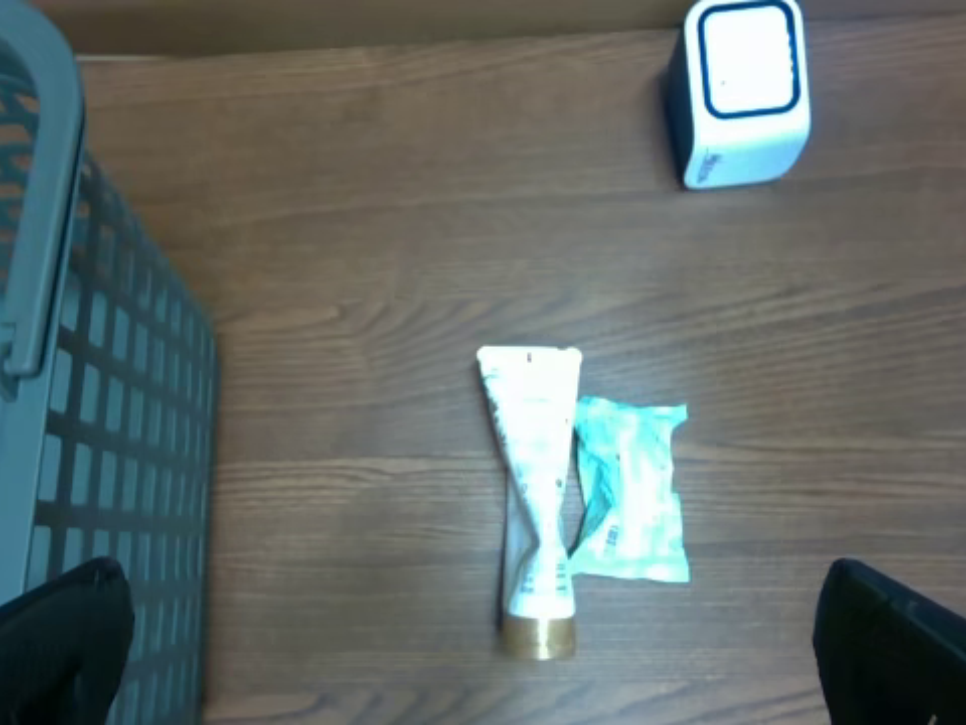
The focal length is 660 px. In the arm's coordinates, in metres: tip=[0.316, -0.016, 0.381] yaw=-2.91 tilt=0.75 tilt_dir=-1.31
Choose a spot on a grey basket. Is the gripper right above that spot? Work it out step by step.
Grey basket: at (19, 353)
Spot straight below the gripper: (468, 569)
Offset right in the picture ~ -0.158 m
Offset up in the picture ~ 0.072 m
Picture right, in the arm's axes = (cos(yaw), sin(yaw)) = (cos(-2.91), sin(-2.91)) = (-0.973, -0.230)
Picture up, in the arm's axes = (-sin(yaw), cos(yaw)) = (0.230, -0.973)
Move = offset right * picture right + offset up * picture up = -0.158 * (-0.973, -0.230) + 0.072 * (0.230, -0.973) = (0.170, -0.034) m
New position = tip + move = (0.316, -0.016) + (0.170, -0.034) = (0.486, -0.050) m
Distance to move = sqrt(0.170**2 + (-0.034)**2) = 0.173 m
Lined up (within 0.02 m)? 0.173 >= 0.02, so no
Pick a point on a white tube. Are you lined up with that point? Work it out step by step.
White tube: at (528, 373)
Spot straight below the gripper: (468, 569)
Offset right in the picture ~ 0.041 m
Offset up in the picture ~ 0.136 m
Picture right, in the arm's axes = (cos(yaw), sin(yaw)) = (cos(-2.91), sin(-2.91)) = (-0.973, -0.230)
Picture up, in the arm's axes = (-sin(yaw), cos(yaw)) = (0.230, -0.973)
Move = offset right * picture right + offset up * picture up = 0.041 * (-0.973, -0.230) + 0.136 * (0.230, -0.973) = (-0.009, -0.142) m
New position = tip + move = (0.316, -0.016) + (-0.009, -0.142) = (0.307, -0.158) m
Distance to move = sqrt((-0.009)**2 + (-0.142)**2) = 0.142 m
Lined up (within 0.02 m)? 0.142 >= 0.02, so no
